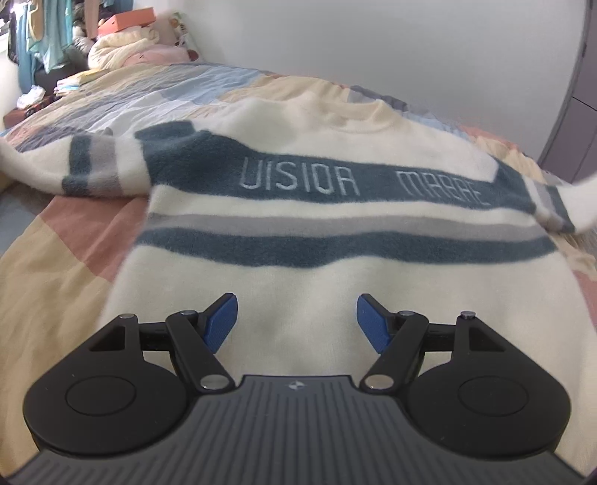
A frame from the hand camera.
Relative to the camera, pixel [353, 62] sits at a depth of 53.5 inches.
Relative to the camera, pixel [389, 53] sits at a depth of 49.7 inches.
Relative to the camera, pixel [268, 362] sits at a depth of 6.2 inches.
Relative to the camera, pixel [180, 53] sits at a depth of 53.4 inches.
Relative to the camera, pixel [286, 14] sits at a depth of 49.4 inches.
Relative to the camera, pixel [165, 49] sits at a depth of 49.6 inches.
